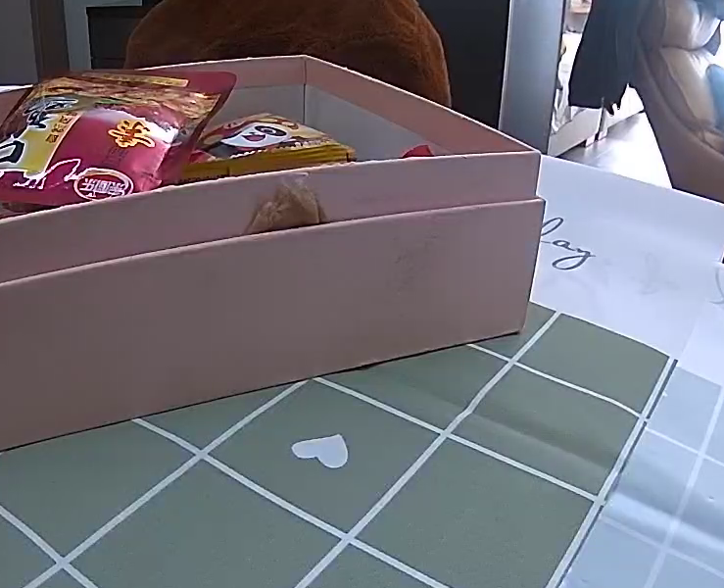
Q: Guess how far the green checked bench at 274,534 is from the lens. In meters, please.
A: 0.169 meters
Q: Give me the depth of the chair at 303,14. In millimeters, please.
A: 984 millimeters
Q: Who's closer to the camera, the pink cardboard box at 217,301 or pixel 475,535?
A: pixel 475,535
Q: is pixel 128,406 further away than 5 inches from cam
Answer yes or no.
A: yes
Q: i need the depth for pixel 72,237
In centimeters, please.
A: 17.4 centimeters
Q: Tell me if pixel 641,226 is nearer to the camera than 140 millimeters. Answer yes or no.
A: no
